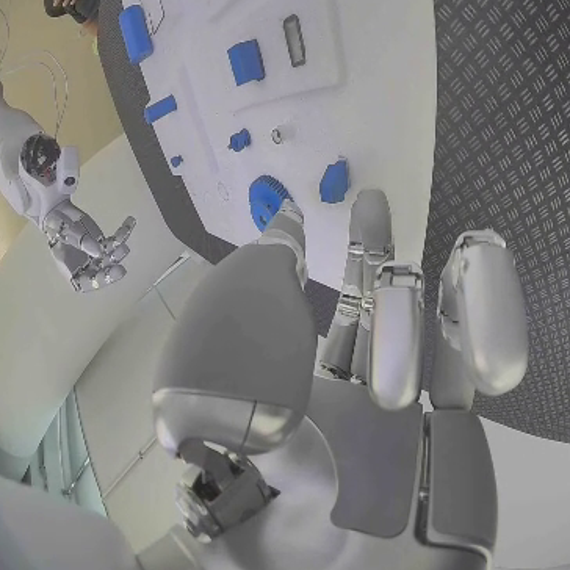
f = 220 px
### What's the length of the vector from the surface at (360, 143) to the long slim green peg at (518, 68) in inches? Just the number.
no long slim green peg in view

### The surface at (169, 299) is further than the surface at (271, 50) by how much in inches? Just the number.
51.4

### Who's farther from the camera here, the surface at (351, 93) or the surface at (243, 129)?
surface at (243, 129)

